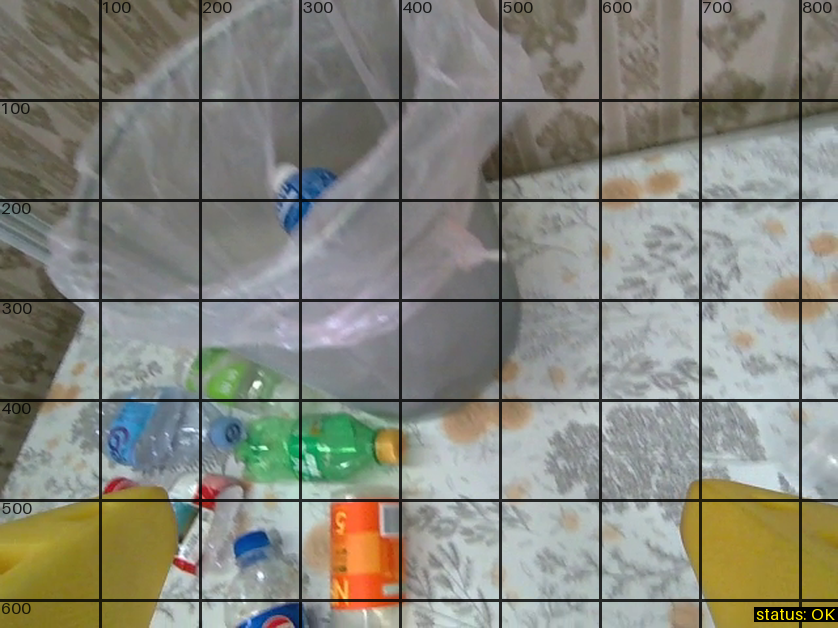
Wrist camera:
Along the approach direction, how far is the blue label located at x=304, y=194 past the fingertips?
33.1 cm in the pointing direction.

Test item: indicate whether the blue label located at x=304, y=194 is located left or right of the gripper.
left

